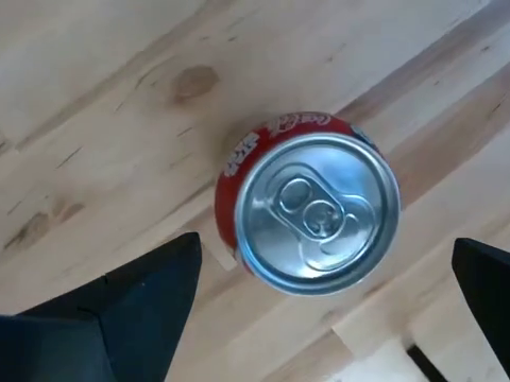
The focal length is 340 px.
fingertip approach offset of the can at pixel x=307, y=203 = 4 centimetres.
